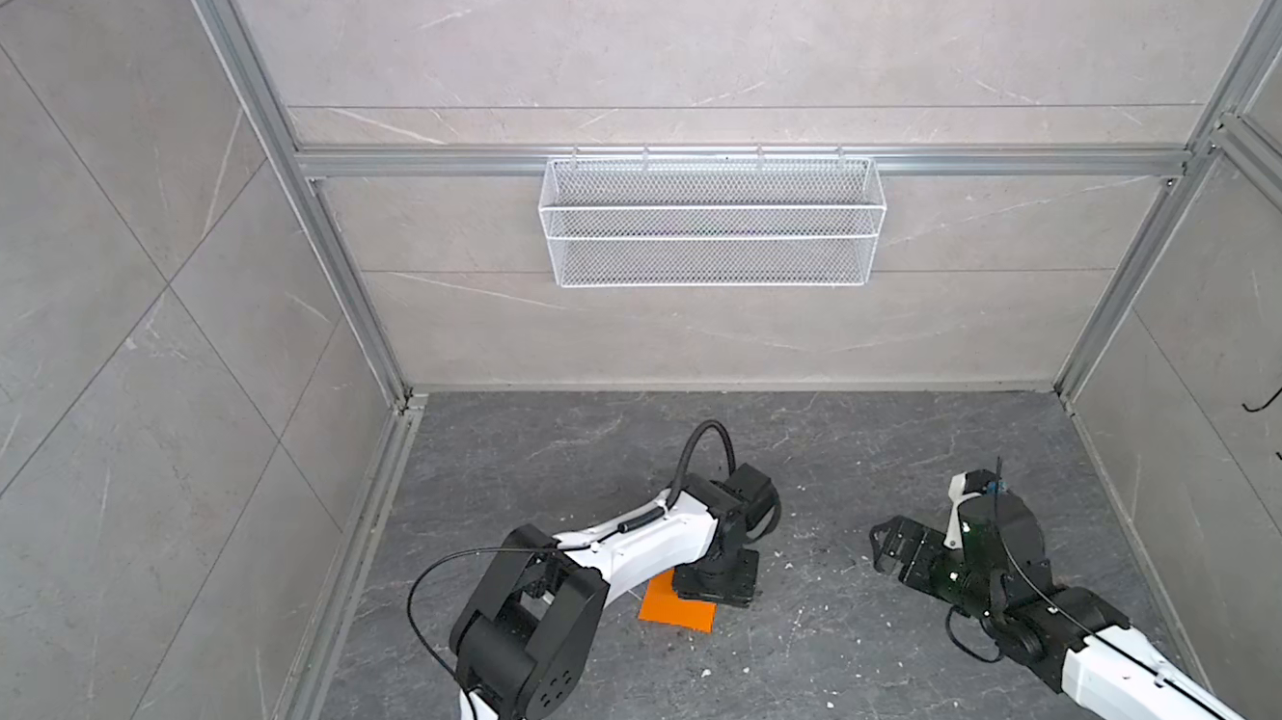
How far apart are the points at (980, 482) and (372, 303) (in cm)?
95.7
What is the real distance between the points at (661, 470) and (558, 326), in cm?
30.0
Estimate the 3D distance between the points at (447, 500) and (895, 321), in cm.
77.5
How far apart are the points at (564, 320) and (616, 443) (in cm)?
22.1
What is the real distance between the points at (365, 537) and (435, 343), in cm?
34.8
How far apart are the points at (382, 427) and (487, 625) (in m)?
0.829
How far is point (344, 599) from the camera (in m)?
0.996
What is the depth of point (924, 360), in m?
1.237
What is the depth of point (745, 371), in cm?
126.2
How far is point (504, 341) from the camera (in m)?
1.193
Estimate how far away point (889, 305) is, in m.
1.145
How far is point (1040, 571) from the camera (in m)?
0.635
